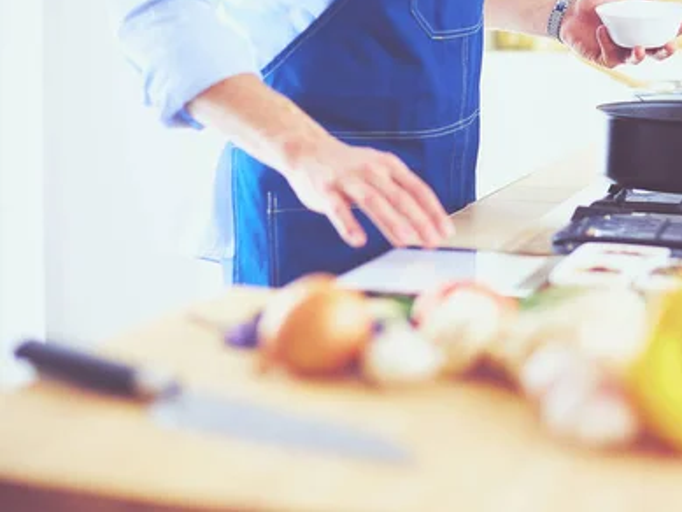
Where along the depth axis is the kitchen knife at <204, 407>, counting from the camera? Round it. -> Approx. 1.4 metres.
